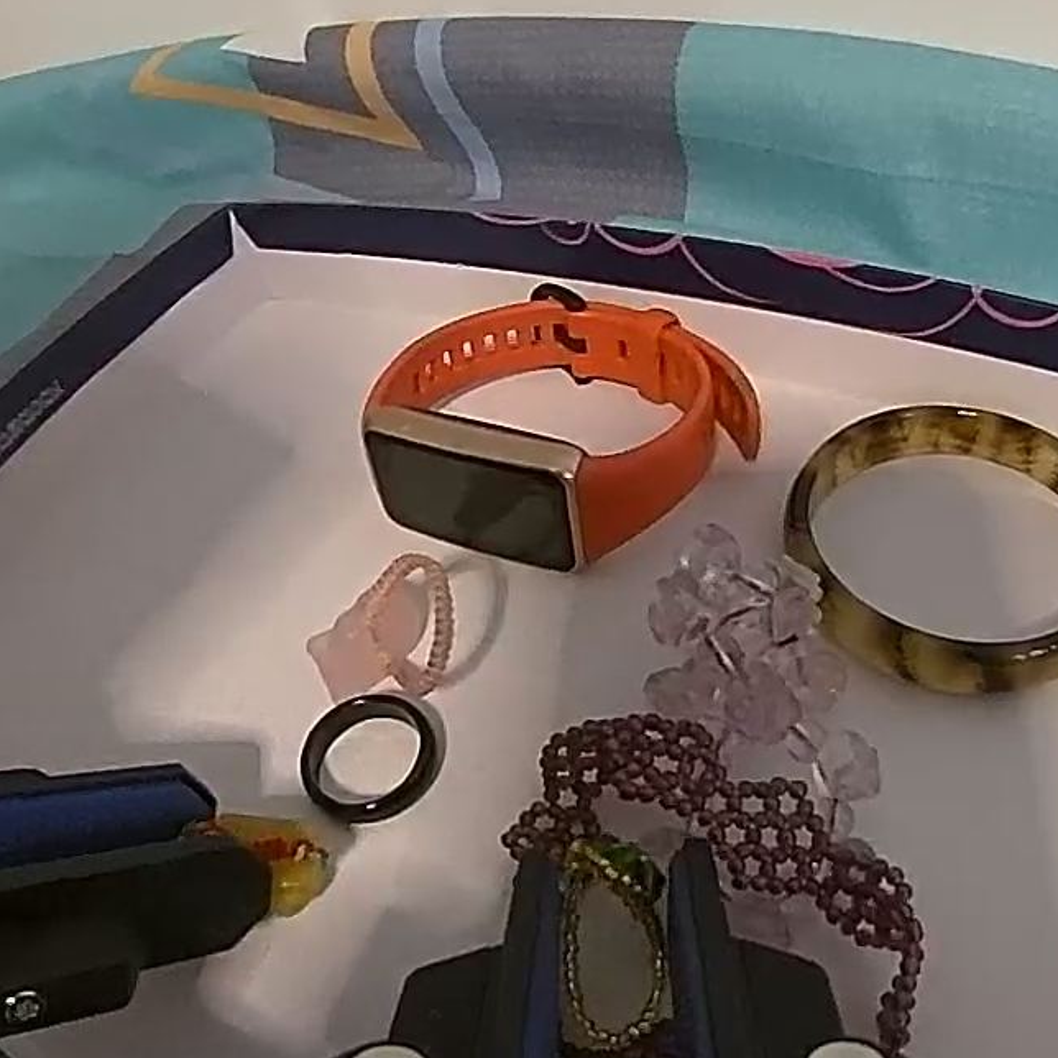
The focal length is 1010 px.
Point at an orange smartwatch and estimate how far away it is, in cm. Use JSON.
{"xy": [478, 485], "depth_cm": 16.5}
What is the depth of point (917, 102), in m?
0.222
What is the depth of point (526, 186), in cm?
29.4
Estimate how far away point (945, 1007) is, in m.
0.120
